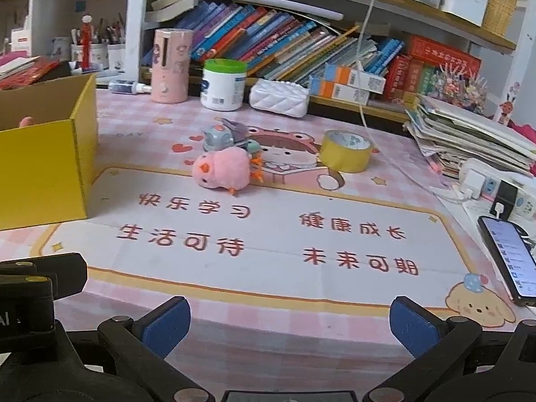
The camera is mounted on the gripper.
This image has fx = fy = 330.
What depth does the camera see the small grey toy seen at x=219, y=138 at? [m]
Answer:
around 0.413 meters
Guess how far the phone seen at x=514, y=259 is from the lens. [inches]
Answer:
around 14.7 inches
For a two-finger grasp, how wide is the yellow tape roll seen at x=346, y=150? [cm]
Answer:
around 8.5 centimeters
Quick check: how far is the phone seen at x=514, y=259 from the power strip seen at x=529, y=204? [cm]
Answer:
around 19.3 centimeters
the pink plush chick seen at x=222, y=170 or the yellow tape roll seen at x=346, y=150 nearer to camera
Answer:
the pink plush chick
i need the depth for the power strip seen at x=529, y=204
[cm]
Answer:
around 48.8 centimeters
